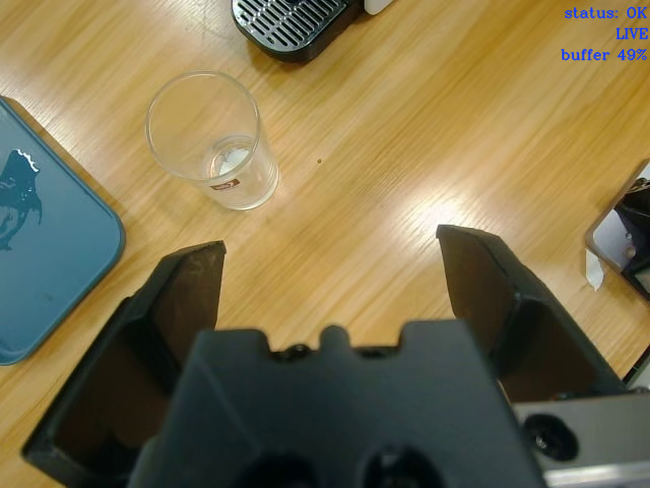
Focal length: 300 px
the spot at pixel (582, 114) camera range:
26.6 centimetres
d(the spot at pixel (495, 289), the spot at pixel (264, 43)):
26.9 centimetres
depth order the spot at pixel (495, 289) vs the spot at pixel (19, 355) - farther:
The spot at pixel (19, 355)
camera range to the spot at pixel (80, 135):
26.8 centimetres
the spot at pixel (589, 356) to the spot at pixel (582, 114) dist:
30.9 centimetres
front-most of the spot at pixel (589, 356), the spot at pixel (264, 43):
The spot at pixel (589, 356)
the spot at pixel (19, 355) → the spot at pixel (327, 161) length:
31.4 centimetres
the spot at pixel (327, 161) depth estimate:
26.5 centimetres
